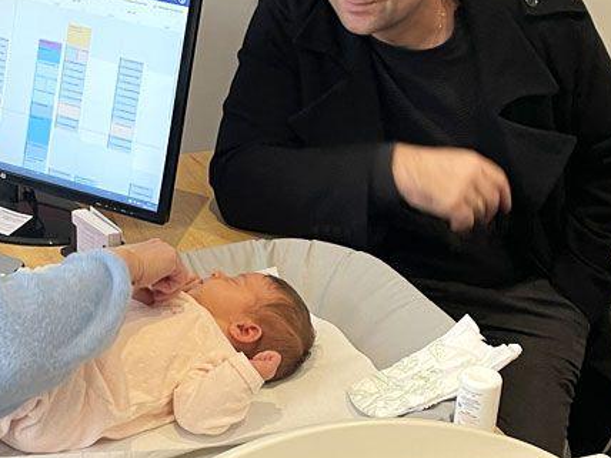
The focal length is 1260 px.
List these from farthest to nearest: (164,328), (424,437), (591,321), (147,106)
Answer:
1. (591,321)
2. (147,106)
3. (164,328)
4. (424,437)

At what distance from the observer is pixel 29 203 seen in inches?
78.4

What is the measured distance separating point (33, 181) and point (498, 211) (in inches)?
29.1

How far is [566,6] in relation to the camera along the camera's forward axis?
6.80 feet

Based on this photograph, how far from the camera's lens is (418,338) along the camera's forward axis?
5.31 feet

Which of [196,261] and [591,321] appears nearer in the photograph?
[196,261]

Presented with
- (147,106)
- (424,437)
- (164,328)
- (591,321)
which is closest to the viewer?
(424,437)

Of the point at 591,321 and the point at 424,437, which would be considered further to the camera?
the point at 591,321

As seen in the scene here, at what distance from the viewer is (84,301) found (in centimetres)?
124

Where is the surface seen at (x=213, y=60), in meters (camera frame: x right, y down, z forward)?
(-0.19, -0.35, 2.63)

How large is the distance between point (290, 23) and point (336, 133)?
0.65 feet

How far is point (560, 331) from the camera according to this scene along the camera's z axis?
207cm

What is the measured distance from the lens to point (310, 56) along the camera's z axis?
6.76ft

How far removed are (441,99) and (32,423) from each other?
981mm

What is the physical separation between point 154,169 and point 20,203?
28cm

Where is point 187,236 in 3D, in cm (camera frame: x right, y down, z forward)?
(-18, 1, 197)

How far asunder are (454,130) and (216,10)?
75 cm

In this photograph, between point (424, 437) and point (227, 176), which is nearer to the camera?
point (424, 437)

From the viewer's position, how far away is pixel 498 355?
1.51m

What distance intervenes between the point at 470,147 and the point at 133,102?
57 cm

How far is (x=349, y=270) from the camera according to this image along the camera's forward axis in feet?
5.81

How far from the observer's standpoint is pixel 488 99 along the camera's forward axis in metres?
2.02

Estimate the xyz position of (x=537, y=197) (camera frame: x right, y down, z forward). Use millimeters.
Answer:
(377, -51, 2062)
